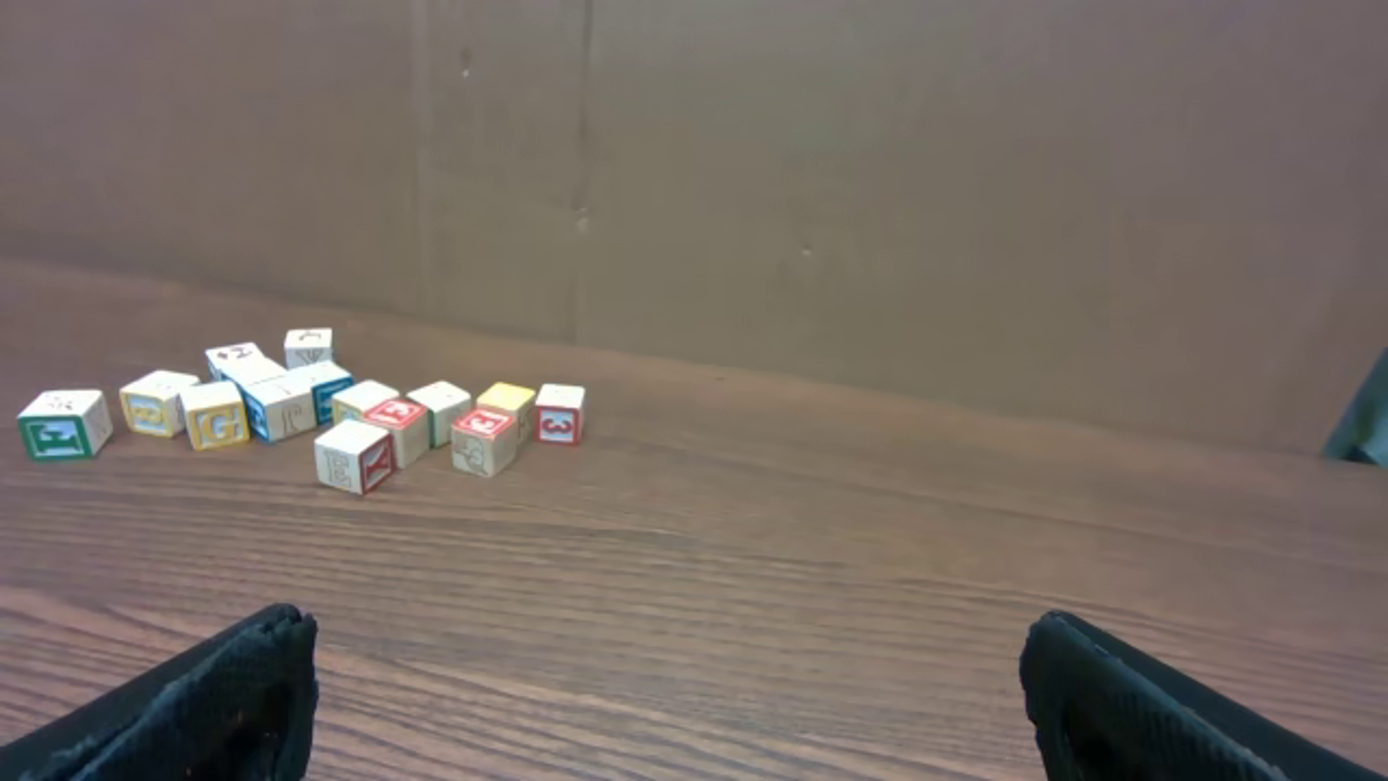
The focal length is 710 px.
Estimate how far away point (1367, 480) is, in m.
0.567
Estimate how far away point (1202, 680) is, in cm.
34.7
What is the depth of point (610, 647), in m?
0.326
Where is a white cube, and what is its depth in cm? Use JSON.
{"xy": [354, 452], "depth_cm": 39.6}
